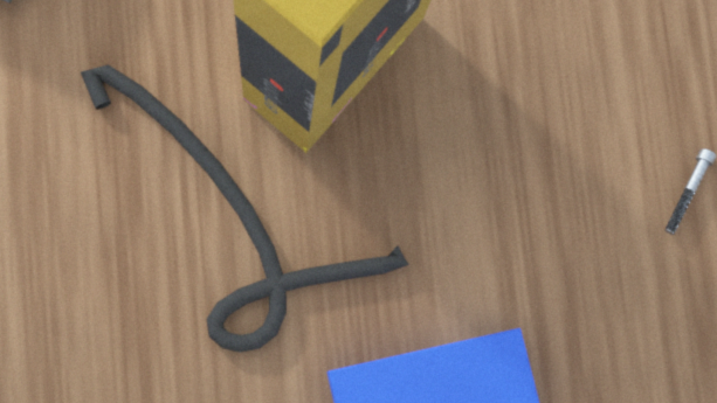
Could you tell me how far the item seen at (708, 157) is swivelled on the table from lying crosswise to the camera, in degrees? 62°.
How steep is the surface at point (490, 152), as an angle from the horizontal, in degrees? 0°.
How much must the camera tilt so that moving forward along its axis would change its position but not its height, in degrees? 80°.
